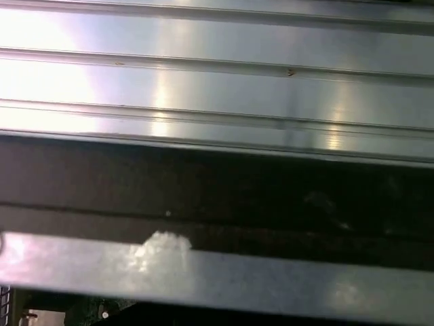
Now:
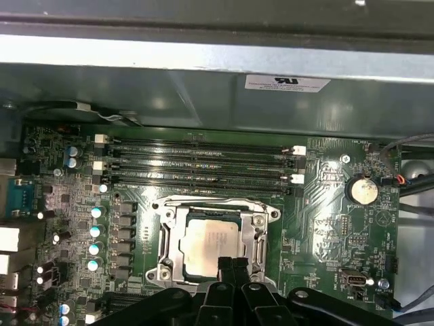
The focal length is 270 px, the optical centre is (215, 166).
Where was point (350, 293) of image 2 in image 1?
out of view
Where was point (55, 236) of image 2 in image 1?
[105, 313]
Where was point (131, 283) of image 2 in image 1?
out of view
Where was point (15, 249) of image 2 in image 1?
out of view
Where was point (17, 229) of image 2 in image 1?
[63, 314]
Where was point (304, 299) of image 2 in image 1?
on the gripper
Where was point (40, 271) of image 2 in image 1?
out of view
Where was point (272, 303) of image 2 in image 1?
on the gripper
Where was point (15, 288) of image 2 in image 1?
out of view
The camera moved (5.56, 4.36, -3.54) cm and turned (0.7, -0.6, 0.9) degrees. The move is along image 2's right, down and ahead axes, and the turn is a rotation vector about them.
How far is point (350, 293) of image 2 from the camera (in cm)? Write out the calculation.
In image 1: out of view, so can't triangulate
Estimated depth ≈ 20.8 cm
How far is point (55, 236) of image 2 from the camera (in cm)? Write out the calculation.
In image 1: (105, 313)
Lens distortion: small
With the camera's turn undone = (105, 313) rotated by (-0.7, 0.6, -0.9) degrees = (110, 318)
Shift in y = 318 - 236 = 82 px
Pixels from centre = 318 - 166 = 152 px
Depth = (focal length * move down - pixels from centre * move ahead) / shift = (270 * 4.36 - 152 * (-3.54)) / 82 = (1177.2 - (-538.08)) / 82 = 1715.28 / 82 = 20.9 cm
